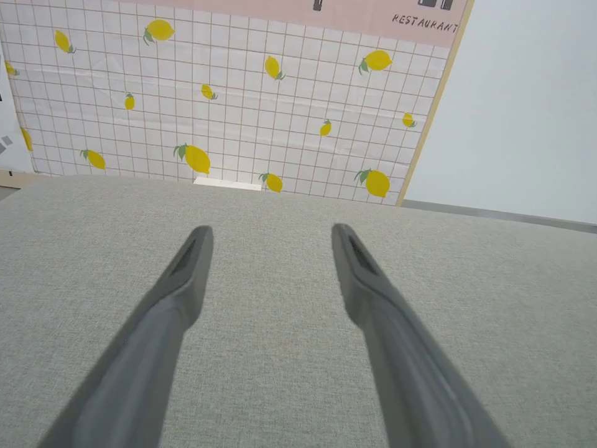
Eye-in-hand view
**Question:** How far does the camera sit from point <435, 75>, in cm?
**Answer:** 85.3 centimeters.

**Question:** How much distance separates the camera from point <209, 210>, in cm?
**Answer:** 38.7 centimeters.

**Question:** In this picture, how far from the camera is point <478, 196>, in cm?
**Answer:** 125.6 centimeters.

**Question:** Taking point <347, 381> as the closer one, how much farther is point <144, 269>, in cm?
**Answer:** 5.0 centimeters.

